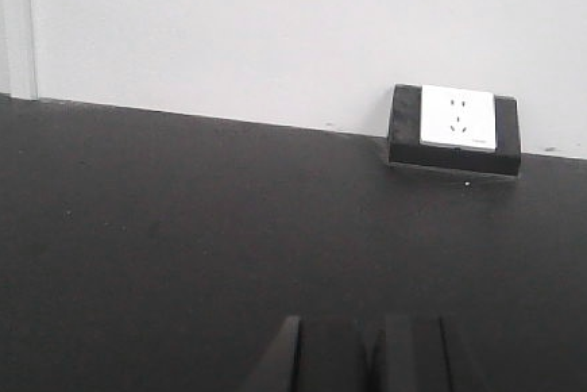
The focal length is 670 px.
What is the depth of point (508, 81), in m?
0.793
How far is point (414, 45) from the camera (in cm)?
77.6
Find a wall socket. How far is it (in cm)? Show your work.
Pixel: (459, 118)
Edge pixels: (420, 114), (496, 122)
Size in pixels = √((496 − 420)² + (122 − 114)²) = 76 px
True size ≈ 8.8 cm
Depth = focal length × true size / size in pixels = 670 × 8.8 / 76 = 77.6 cm
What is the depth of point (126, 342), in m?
0.390
